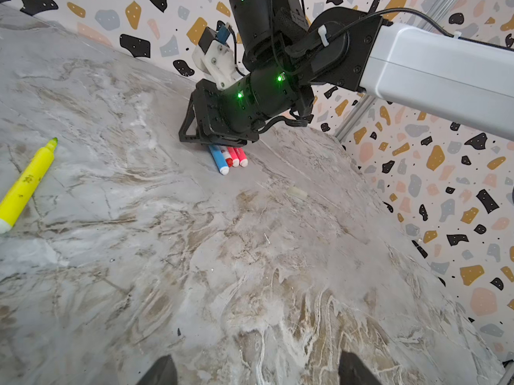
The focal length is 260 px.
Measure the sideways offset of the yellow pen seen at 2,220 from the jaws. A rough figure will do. 21 centimeters left
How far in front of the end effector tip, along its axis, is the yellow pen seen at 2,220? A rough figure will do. 13 centimeters
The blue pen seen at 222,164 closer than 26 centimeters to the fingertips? No
